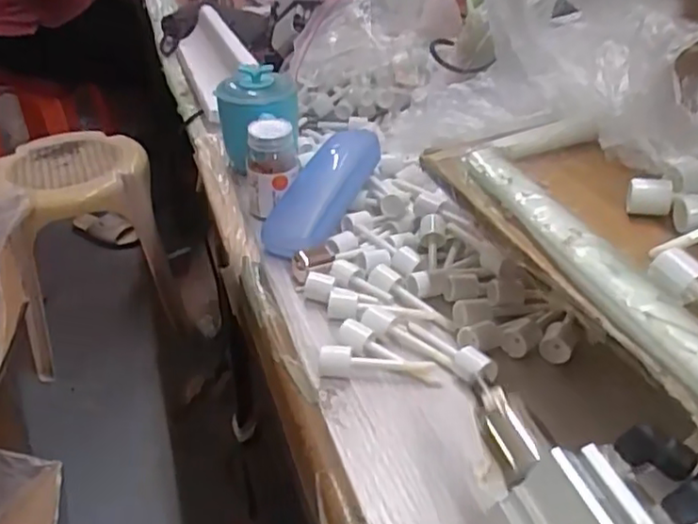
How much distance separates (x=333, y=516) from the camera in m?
0.346

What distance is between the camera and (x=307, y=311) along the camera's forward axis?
1.604 ft

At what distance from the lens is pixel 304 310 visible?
0.491 metres

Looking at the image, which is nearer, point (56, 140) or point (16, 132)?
point (56, 140)

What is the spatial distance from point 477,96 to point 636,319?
332 mm

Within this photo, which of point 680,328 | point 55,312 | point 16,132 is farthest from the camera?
point 16,132

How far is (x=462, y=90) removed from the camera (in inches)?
23.53

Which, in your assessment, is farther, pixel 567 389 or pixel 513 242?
pixel 567 389

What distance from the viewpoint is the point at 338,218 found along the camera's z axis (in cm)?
56.7

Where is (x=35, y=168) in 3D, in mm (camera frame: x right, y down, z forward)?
(-696, -208, 1395)

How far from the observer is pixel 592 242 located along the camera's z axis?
13.96 inches

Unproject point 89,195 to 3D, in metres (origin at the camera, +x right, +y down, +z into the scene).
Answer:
(-0.521, -0.133, 1.267)

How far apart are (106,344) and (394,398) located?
1.357m

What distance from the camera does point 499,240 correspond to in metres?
0.395

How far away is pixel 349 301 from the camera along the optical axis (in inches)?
18.69

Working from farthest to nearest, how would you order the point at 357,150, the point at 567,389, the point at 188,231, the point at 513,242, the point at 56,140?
1. the point at 188,231
2. the point at 56,140
3. the point at 357,150
4. the point at 567,389
5. the point at 513,242

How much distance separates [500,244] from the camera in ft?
1.290

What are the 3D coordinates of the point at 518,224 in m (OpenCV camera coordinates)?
(0.101, -0.022, 0.394)

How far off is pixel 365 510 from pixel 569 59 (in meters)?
0.337

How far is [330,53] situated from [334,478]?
1.695ft

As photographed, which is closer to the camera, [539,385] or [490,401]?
[490,401]

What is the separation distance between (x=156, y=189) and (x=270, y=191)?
1.290 m

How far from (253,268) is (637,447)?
1.069ft
